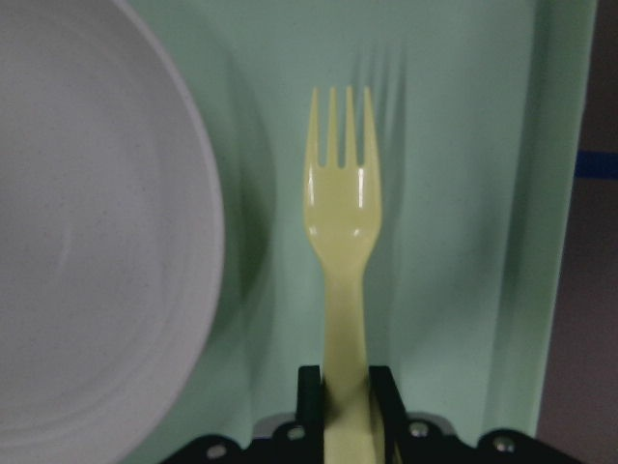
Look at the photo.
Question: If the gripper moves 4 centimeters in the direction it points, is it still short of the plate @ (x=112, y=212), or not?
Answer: no

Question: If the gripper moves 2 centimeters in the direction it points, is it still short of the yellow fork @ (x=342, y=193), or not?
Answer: no

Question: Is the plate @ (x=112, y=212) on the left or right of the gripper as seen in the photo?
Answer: left

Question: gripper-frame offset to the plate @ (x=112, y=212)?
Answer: left by 8.8 centimeters, up by 6.4 centimeters and forward by 1.7 centimeters

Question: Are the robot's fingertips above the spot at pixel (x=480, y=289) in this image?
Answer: no

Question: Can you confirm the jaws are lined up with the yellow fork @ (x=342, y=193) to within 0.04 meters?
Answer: no

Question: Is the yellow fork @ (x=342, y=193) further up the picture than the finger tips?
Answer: yes

